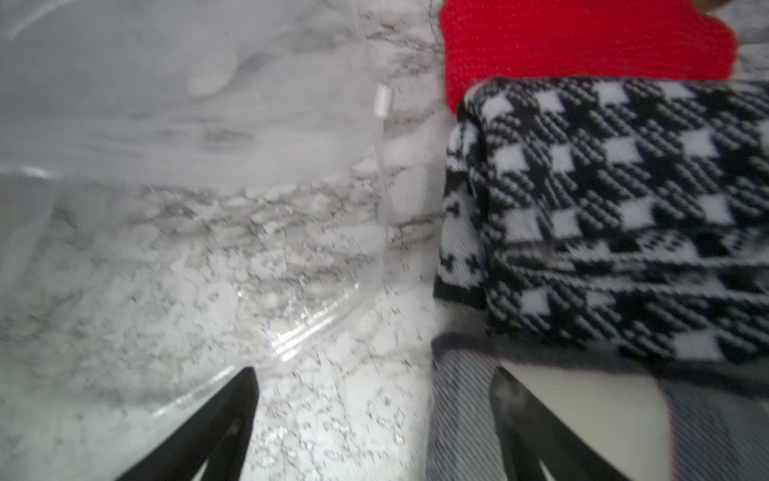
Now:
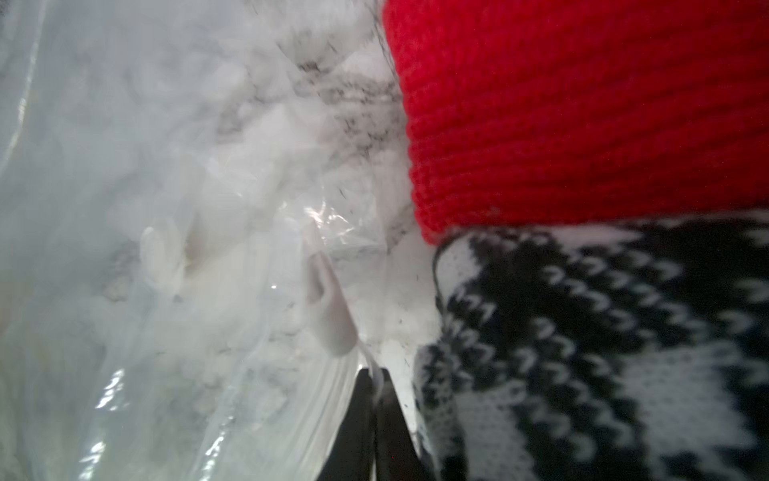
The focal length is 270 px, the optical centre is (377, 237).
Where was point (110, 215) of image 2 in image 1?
[192, 81]
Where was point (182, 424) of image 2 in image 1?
[235, 231]
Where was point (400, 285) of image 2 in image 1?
[428, 138]
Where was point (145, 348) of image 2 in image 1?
[206, 177]
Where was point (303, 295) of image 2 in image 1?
[365, 139]
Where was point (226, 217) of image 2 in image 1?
[311, 93]
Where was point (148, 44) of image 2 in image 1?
out of view
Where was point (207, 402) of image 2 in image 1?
[267, 211]
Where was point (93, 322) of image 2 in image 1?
[143, 159]
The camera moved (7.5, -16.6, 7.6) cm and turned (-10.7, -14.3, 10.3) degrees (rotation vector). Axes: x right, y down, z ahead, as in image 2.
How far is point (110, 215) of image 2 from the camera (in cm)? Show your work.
Same point in image 1: (192, 81)
Lens distortion: small, but non-square pixels can throw off triangulation
Depth by eye ~ 23.5 cm
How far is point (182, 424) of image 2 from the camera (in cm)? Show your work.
Same point in image 1: (235, 231)
Lens distortion: small, but non-square pixels can throw off triangulation
Depth by eye ~ 20.0 cm
